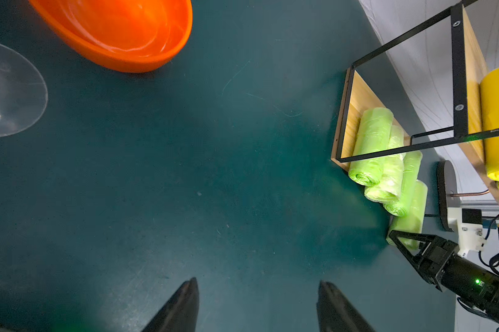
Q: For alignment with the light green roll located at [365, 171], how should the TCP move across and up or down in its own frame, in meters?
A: You'd move 0.175 m right and 0.056 m down.
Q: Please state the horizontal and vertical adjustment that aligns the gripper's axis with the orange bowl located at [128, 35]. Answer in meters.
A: It's 0.119 m left and 0.112 m up.
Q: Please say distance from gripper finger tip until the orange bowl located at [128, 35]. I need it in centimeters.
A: The gap is 23.0 cm.
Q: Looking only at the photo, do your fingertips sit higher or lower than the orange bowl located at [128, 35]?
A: In the photo, the fingertips appear lower than the orange bowl located at [128, 35].
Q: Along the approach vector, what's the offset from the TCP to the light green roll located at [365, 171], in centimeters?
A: Roughly 24.5 cm.
